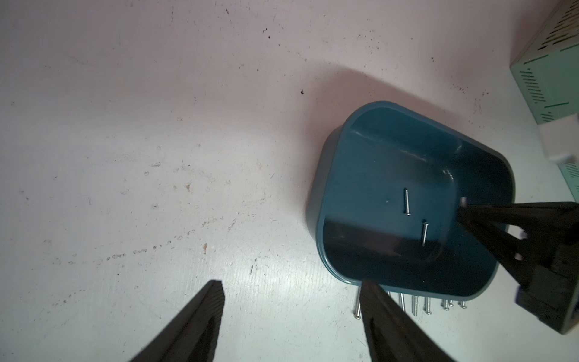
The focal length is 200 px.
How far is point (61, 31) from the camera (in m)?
0.17
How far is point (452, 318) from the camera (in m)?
0.32
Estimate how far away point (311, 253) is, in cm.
24.8
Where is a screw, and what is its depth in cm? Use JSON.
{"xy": [407, 206], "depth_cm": 27.5}
